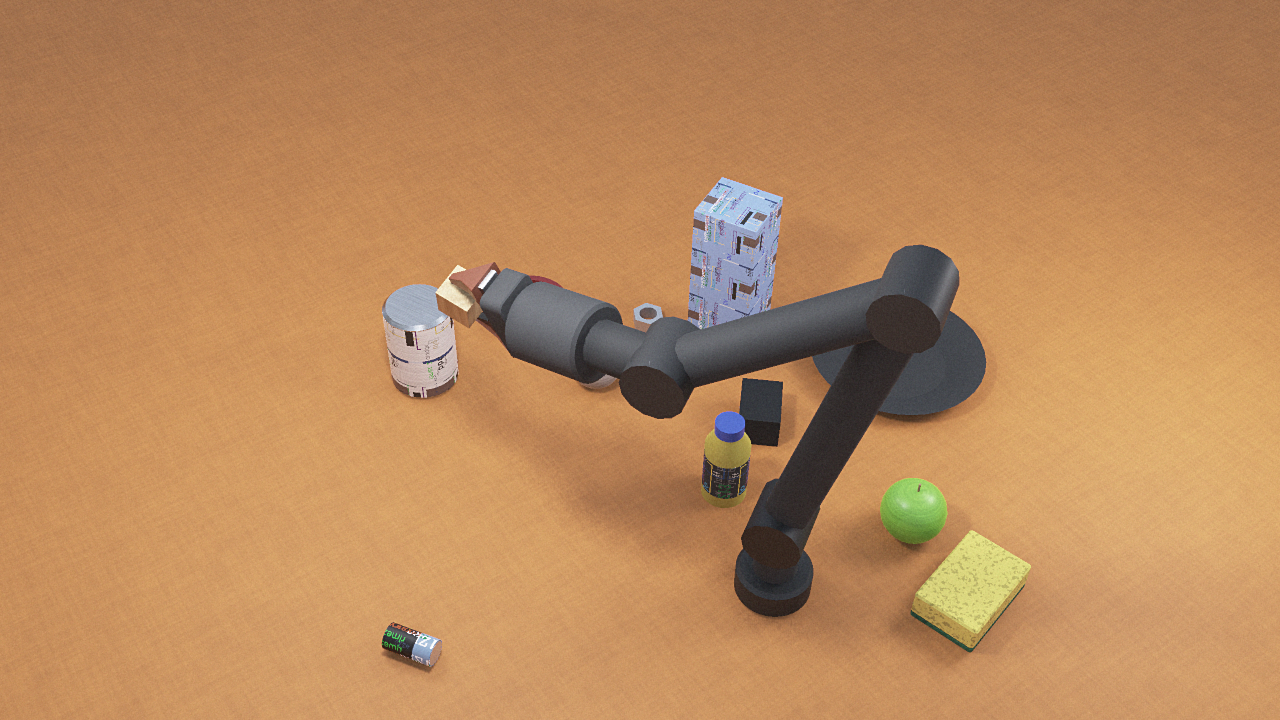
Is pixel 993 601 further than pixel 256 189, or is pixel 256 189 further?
pixel 256 189

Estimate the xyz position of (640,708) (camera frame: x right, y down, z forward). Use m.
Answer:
(0.000, 0.318, 1.274)

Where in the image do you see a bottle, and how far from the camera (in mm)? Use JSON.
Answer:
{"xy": [726, 461], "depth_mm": 1392}

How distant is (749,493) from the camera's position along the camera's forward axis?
1.458m

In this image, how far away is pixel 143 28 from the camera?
2.075 metres

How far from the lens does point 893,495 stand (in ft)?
4.562

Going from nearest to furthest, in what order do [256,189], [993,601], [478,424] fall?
[993,601] → [478,424] → [256,189]

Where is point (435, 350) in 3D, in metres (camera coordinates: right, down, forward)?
(-0.219, -0.010, 1.498)

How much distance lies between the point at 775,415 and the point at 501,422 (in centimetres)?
29.8

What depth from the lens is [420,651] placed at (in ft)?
4.221

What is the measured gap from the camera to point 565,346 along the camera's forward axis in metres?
1.155

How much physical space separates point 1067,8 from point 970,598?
1194 mm

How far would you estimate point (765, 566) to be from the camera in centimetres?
131.9

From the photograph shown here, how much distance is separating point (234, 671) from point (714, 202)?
2.196ft

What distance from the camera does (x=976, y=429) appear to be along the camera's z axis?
152.9 cm

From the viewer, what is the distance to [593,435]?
151.2 cm

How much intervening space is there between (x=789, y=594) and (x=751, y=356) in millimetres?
328

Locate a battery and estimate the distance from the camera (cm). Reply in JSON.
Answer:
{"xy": [411, 644], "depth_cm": 128.9}

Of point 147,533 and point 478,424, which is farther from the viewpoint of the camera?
point 478,424
